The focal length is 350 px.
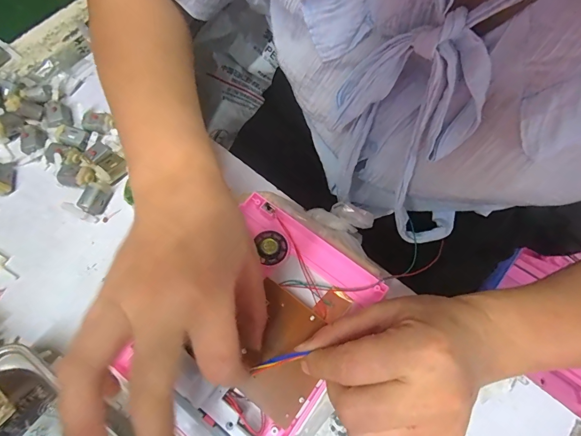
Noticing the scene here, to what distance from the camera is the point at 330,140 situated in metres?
0.31

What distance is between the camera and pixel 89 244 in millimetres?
314

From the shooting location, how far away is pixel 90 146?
344 millimetres

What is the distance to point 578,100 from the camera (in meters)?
0.18

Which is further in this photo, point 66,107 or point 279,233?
point 66,107

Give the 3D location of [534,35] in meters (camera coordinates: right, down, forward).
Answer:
(0.123, -0.092, 0.175)

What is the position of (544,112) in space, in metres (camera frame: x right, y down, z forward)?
(0.141, -0.059, 0.192)

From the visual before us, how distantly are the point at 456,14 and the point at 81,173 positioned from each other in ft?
1.04

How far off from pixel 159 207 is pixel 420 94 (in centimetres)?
18.3

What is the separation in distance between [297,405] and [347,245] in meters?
0.12

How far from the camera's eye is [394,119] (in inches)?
9.91

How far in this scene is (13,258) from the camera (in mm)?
308

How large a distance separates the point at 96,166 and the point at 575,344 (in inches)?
15.74

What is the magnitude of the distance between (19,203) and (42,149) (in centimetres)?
5.5

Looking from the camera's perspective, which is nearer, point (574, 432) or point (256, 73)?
point (574, 432)

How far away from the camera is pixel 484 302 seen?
22.6 cm

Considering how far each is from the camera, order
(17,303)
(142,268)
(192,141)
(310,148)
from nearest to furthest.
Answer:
(142,268) → (192,141) → (17,303) → (310,148)

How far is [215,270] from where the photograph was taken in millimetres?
175

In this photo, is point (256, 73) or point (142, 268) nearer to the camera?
point (142, 268)

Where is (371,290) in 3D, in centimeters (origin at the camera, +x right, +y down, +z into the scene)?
(6.2, 5.5, 26.7)

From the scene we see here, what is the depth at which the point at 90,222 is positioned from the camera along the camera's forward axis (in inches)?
12.66

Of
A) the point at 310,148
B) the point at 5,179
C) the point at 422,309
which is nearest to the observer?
the point at 422,309

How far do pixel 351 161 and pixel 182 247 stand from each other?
165 mm
